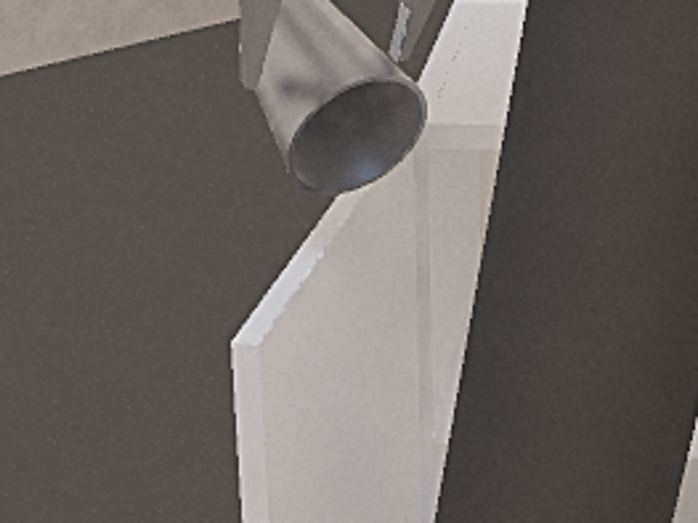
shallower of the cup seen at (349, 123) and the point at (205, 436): cup seen at (349, 123)
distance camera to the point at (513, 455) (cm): 56
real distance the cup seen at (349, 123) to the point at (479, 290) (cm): 59
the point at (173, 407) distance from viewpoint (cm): 277
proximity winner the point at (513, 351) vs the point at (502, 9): point at (513, 351)
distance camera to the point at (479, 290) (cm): 57
